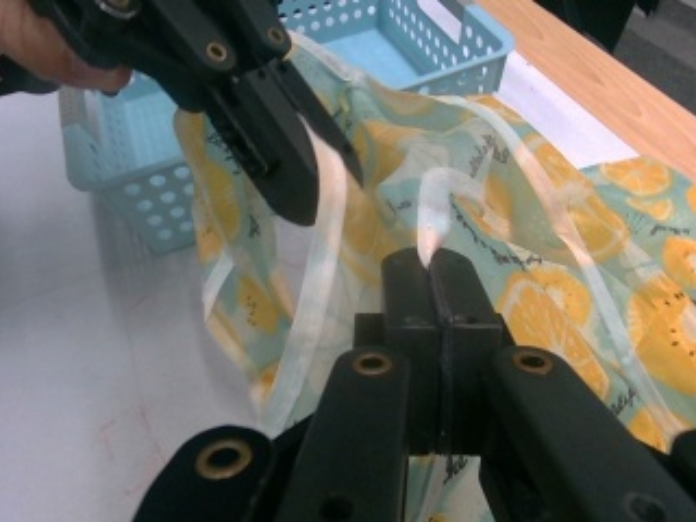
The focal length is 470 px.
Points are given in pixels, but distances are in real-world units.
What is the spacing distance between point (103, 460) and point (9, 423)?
6.7 cm

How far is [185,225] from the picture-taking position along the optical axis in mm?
328

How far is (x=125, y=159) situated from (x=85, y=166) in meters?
0.089

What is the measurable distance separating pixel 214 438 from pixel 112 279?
1.029 ft

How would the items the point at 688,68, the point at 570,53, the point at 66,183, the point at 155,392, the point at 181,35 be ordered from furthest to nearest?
1. the point at 688,68
2. the point at 570,53
3. the point at 66,183
4. the point at 155,392
5. the point at 181,35

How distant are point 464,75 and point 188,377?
0.855 feet

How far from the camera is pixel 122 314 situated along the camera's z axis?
321mm

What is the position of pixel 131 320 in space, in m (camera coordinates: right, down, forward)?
(-0.141, 0.039, 0.318)

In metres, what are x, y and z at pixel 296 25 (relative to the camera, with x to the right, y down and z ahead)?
(-0.047, -0.223, 0.448)

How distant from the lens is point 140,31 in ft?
0.383

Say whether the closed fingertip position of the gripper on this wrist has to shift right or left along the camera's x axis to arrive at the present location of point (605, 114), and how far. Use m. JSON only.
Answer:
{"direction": "right", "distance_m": 0.215}

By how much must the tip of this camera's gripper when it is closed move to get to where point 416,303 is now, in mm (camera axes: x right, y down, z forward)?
(-3, 0, -23)

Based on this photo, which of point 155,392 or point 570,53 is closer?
point 155,392

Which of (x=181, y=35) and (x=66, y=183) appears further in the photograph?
(x=66, y=183)

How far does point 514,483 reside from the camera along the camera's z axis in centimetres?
6.6

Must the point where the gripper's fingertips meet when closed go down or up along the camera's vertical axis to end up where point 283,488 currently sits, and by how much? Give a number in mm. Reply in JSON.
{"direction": "down", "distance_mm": 20}

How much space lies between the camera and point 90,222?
1.216ft

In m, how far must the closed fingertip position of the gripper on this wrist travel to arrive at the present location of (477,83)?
0.259

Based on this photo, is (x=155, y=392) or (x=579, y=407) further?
(x=155, y=392)

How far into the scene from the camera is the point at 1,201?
394 mm

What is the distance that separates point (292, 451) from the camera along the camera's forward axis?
2.51 inches

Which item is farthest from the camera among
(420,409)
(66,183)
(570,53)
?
(570,53)

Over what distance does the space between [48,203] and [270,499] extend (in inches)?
16.07

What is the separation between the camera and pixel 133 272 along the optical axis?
34.0 centimetres

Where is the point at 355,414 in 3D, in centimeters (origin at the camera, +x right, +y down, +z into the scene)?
(0.1, 2.0, 6.2)

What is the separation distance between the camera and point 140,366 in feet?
0.977

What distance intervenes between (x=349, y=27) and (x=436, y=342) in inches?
18.22
